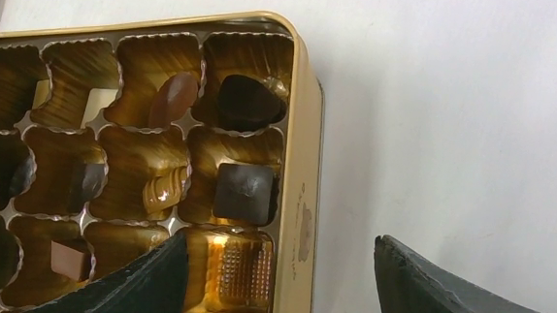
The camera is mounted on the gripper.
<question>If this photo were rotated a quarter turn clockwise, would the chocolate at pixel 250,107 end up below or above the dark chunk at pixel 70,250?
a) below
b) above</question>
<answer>a</answer>
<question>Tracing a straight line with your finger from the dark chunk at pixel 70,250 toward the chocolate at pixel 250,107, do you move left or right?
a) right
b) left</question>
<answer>a</answer>
